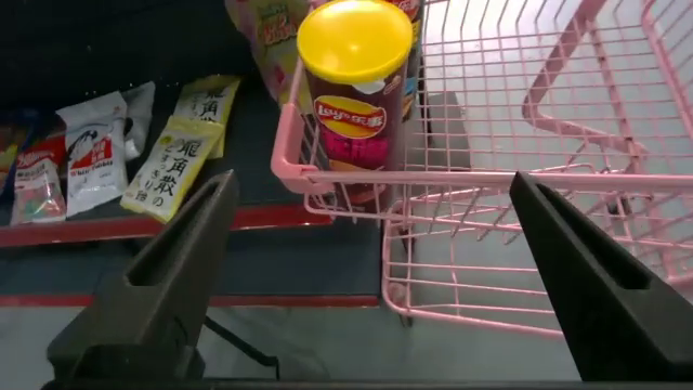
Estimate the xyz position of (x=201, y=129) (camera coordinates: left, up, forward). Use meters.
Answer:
(0.254, 0.119, 0.632)

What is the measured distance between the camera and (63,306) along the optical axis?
1.115 metres

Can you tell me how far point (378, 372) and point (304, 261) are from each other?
32.5cm

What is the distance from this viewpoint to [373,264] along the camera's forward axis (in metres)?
0.870

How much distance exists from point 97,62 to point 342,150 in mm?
672

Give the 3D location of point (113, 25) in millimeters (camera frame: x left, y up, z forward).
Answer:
(403, 297, 617)

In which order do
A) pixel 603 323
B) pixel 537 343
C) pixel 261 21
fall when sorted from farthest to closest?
1. pixel 537 343
2. pixel 261 21
3. pixel 603 323

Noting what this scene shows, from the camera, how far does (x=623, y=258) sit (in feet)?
0.273

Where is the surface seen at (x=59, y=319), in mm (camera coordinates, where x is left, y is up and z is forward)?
(939, -402, 1171)

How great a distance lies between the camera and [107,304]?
0.230ft

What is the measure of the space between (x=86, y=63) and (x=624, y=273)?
0.884 m

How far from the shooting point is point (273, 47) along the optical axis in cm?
54.0

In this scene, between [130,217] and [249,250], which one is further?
[249,250]

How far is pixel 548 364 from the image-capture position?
794mm

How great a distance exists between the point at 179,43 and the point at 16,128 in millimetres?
454

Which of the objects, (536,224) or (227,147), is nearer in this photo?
(536,224)

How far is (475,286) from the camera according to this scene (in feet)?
2.741

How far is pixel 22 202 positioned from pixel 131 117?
0.263 metres

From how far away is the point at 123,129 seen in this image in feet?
2.173

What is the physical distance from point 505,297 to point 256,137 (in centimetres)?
68.5

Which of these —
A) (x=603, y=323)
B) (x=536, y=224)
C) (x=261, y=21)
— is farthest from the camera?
(x=261, y=21)

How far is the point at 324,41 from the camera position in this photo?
207mm

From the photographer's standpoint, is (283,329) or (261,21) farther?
(283,329)
